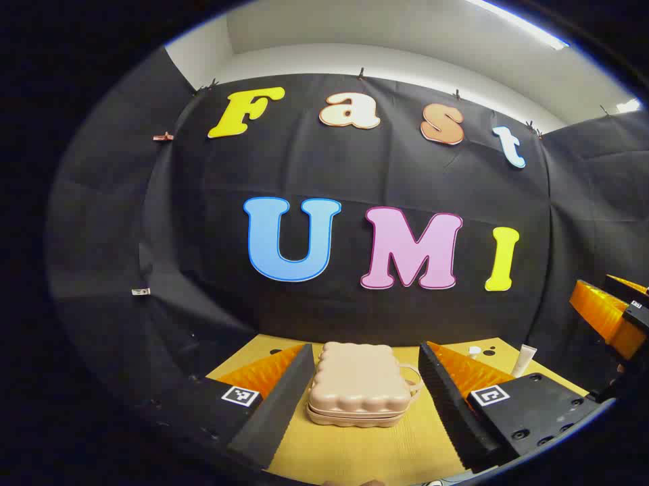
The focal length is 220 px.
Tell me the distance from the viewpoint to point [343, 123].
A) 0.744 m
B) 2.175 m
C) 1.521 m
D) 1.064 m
A) 0.744 m
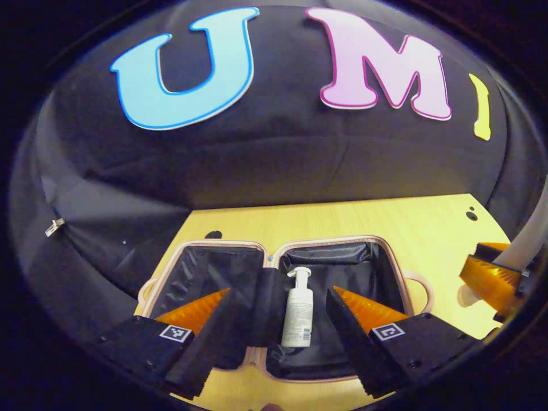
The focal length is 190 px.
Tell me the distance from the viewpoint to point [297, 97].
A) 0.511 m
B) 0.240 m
B) 0.240 m
